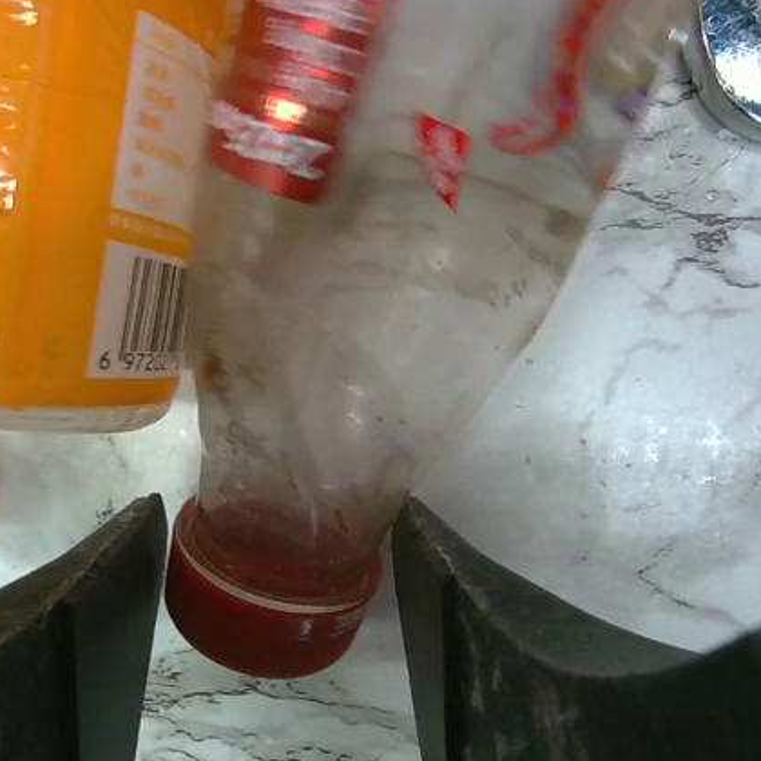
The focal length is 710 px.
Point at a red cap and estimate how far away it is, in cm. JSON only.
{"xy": [252, 635], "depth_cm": 13.1}
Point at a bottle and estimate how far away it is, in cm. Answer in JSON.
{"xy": [377, 274], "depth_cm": 12.3}
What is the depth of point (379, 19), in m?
0.108
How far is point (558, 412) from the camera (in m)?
0.141
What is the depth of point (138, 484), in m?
0.166
